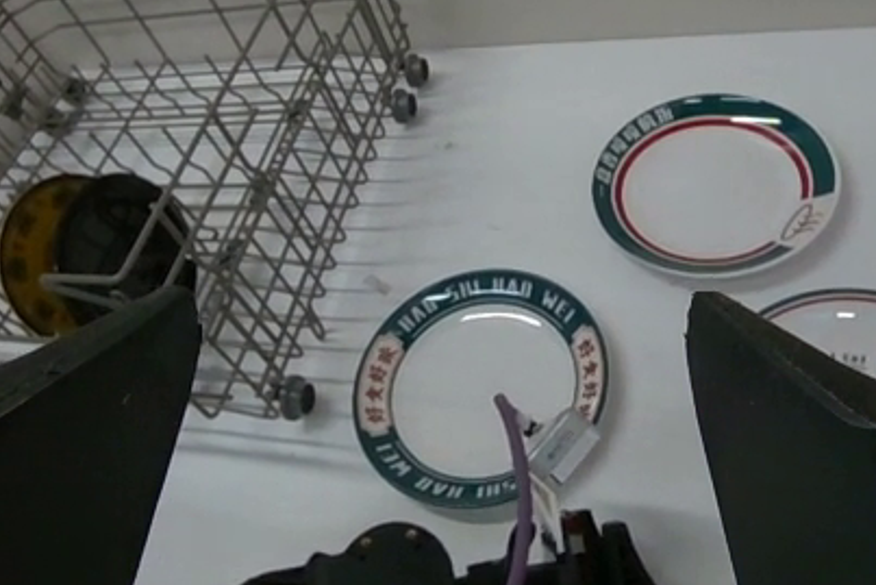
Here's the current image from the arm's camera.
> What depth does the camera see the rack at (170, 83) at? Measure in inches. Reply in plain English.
The range from the camera to the rack at (170, 83) is 40.0in.
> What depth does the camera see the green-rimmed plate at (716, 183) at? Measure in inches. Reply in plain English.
The range from the camera to the green-rimmed plate at (716, 183) is 28.3in.
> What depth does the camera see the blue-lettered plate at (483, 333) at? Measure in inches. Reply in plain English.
The range from the camera to the blue-lettered plate at (483, 333) is 27.0in.
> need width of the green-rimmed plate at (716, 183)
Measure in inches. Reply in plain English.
Side to side, the width of the green-rimmed plate at (716, 183) is about 7.7in.
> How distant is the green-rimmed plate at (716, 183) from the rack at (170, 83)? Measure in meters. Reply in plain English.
distance from the rack at (170, 83) to the green-rimmed plate at (716, 183) is roughly 0.650m
